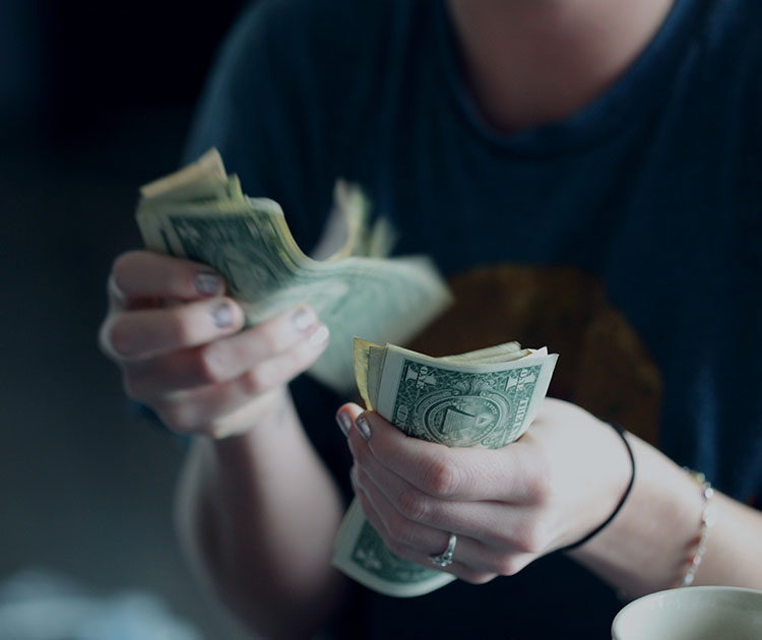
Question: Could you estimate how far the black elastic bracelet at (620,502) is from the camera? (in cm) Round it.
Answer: roughly 50 cm

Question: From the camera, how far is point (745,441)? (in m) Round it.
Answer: roughly 0.62 m

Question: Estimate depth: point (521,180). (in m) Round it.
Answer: roughly 0.69 m

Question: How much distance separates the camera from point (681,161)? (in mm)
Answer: roughly 652 mm

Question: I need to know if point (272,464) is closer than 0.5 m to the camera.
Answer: no

